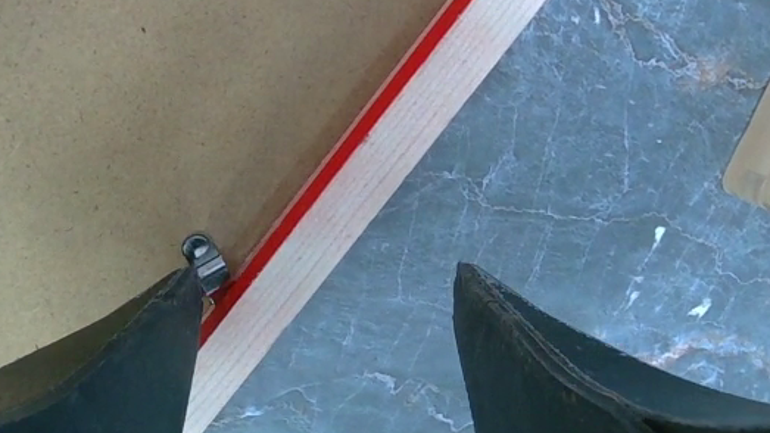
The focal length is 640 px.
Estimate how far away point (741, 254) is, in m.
0.241
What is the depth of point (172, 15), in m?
0.132
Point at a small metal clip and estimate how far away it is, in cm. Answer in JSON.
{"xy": [202, 254], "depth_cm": 15.2}
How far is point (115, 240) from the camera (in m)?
0.146
